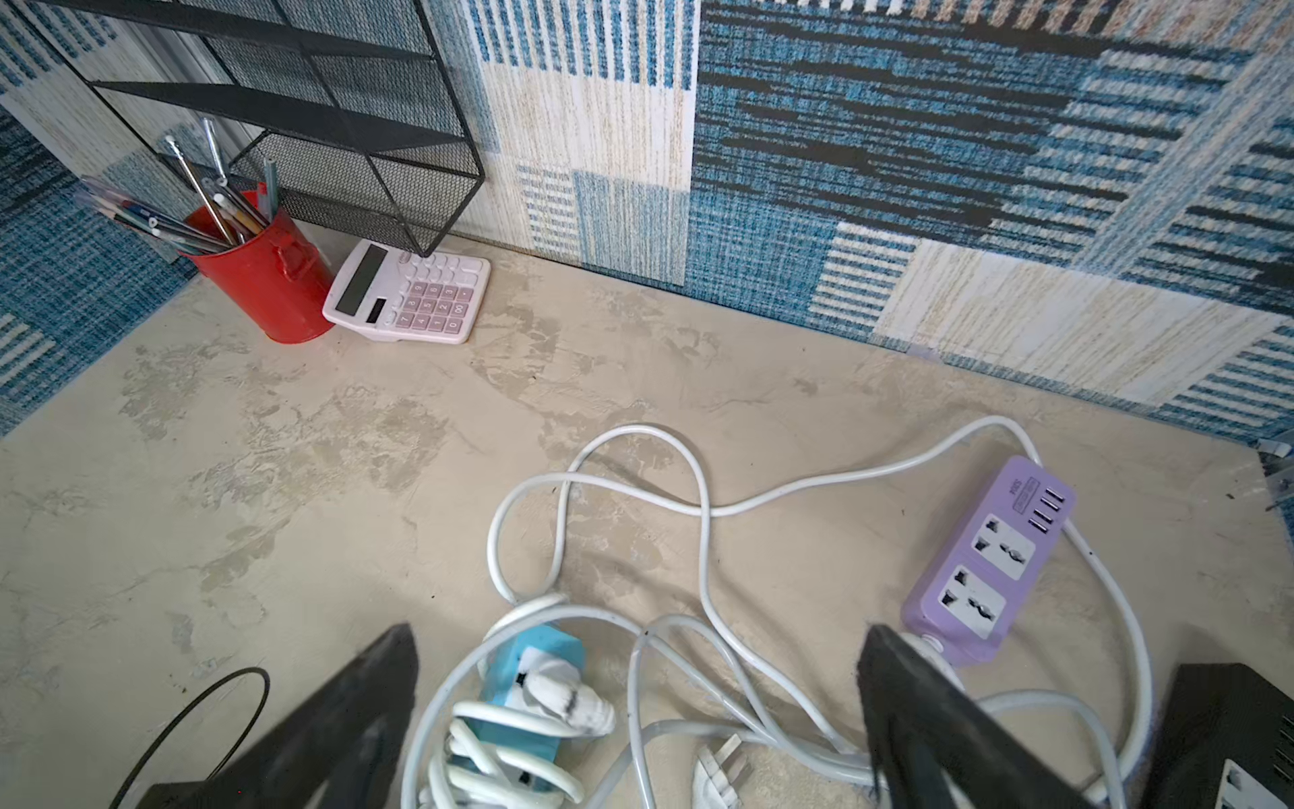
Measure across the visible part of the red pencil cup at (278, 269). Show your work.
Real size ≈ 9.0 cm
Edges: (240, 307), (308, 241)
Apparent size = sqrt((308 - 240)^2 + (307 - 241)^2) = 95 px
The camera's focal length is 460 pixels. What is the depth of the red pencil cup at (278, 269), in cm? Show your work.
Distance from the camera = focal length * real size / apparent size = 460 * 9.0 / 95 = 43.6 cm
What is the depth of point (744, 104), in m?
0.372
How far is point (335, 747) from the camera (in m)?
0.071
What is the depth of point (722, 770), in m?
0.279
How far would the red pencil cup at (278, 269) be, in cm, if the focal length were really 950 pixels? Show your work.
Distance from the camera = focal length * real size / apparent size = 950 * 9.0 / 95 = 90.0 cm
